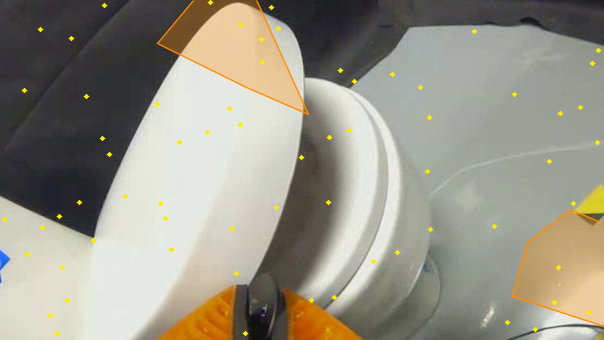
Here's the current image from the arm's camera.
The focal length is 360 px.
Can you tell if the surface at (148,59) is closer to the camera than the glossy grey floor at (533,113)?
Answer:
No
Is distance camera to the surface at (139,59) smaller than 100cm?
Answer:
Yes
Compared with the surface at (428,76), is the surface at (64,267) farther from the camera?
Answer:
No
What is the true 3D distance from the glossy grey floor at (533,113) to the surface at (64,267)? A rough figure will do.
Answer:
77cm
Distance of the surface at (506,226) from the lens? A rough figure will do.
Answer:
42cm
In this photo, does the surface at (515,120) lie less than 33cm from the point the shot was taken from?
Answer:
No
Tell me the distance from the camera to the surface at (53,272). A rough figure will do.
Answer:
38cm
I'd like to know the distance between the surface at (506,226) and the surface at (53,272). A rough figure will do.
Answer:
62cm
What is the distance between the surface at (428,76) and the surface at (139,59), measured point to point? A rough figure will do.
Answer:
65cm
